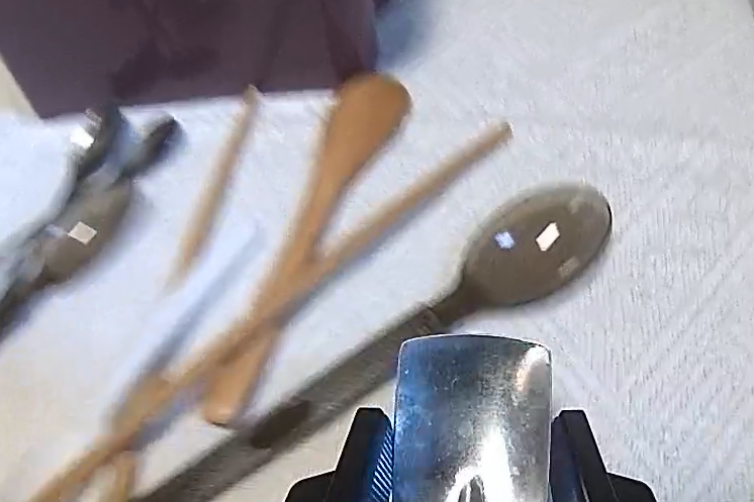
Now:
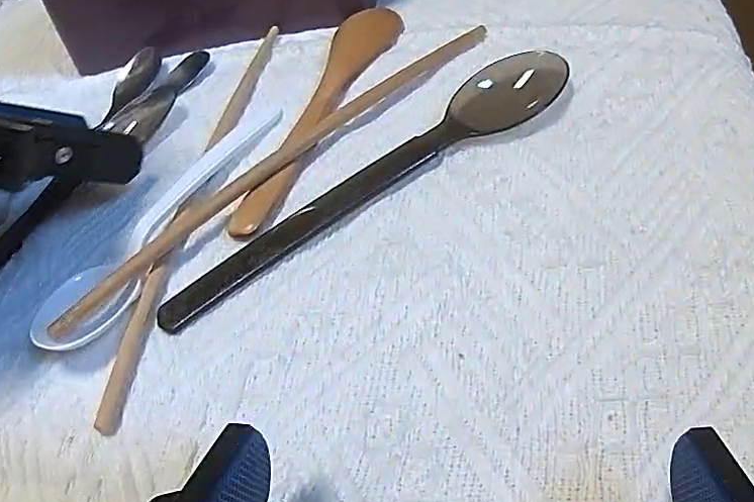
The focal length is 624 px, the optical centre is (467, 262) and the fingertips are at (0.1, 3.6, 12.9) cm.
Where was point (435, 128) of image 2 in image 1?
[447, 293]
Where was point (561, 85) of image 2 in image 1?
[599, 243]
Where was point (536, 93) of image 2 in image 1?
[567, 253]
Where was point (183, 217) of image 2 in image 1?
[150, 387]
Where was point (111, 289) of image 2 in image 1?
[79, 473]
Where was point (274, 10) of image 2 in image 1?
[257, 58]
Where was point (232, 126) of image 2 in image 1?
[204, 248]
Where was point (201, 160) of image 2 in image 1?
[169, 296]
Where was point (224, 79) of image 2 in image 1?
[196, 164]
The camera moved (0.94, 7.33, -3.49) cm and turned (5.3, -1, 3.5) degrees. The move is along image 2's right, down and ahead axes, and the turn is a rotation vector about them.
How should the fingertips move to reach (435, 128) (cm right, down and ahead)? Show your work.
Match in image 1: (447, 293)
Lens distortion: small
Corrected for the turn = (447, 293) rotated by (-5.3, 1, -3.5) degrees = (461, 352)
Parallax in y = 352 - 128 = 224 px
Pixels from centre = 352 - 262 = 90 px
Depth = (focal length · move down - pixels from centre · move ahead) / parallax = (624 · 7.33 - 90 · (-3.49)) / 224 = (4573.92 - (-314.1)) / 224 = 4888.02 / 224 = 21.8 cm
Right of the camera = (x - centre x) · depth / focal length = (435 - 467) · 21.8 / 624 = -1.1 cm
Down from the camera = (y - centre y) · depth / focal length = (128 - 262) · 21.8 / 624 = -4.7 cm
Offset = (right, down, depth) - fingertips = (-1.1, -4.7, 21.8) - (0.1, 3.6, 12.9) = (-1.2, -8.3, 8.9) cm
Would closing now pinch that exact spot? no
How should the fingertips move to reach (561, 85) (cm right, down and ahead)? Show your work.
Match in image 1: (599, 243)
Lens distortion: small
Corrected for the turn = (599, 243) rotated by (-5.3, 1, -3.5) degrees = (611, 292)
Parallax in y = 292 - 85 = 207 px
Pixels from centre = 292 - 262 = 30 px
Depth = (focal length · move down - pixels from centre · move ahead) / parallax = (624 · 7.33 - 30 · (-3.49)) / 207 = (4573.92 - (-104.7)) / 207 = 4678.62 / 207 = 22.6 cm
Right of the camera ≈ 3.5 cm
Down from the camera ≈ -6.7 cm
Offset = (right, down, depth) - fingertips = (3.5, -6.7, 22.6) - (0.1, 3.6, 12.9) = (3.4, -10.3, 9.7) cm
Would closing now pinch that exact spot? no
